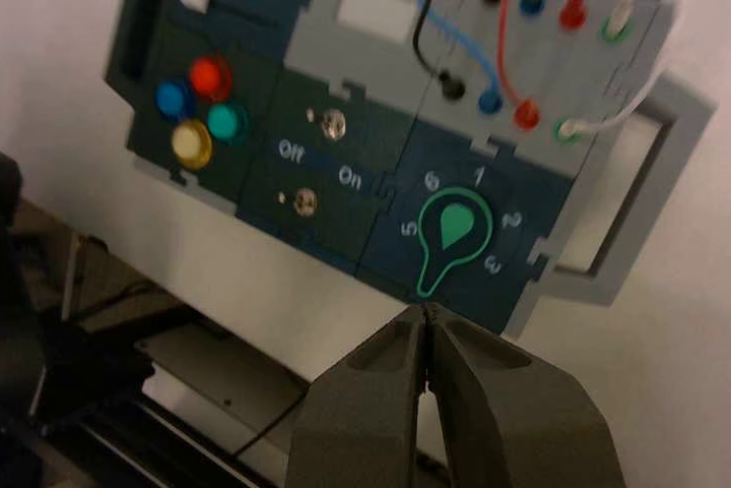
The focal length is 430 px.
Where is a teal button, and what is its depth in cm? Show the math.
Pixel: (227, 119)
Edge pixels: (207, 123), (246, 123)
Apparent size = 246 − 207 = 39 px
Actual size ≈ 2.7 cm
Depth = focal length × actual size / apparent size = 430 × 2.7 / 39 = 29.8 cm
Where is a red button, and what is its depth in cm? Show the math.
Pixel: (210, 75)
Edge pixels: (210, 56), (210, 99)
Apparent size = 99 − 56 = 43 px
Actual size ≈ 2.8 cm
Depth = focal length × actual size / apparent size = 430 × 2.8 / 43 = 28.0 cm
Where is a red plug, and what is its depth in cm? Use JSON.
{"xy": [572, 24], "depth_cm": 23.5}
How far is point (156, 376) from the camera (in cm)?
55.4
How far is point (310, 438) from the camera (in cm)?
6.9
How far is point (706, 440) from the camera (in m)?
0.314
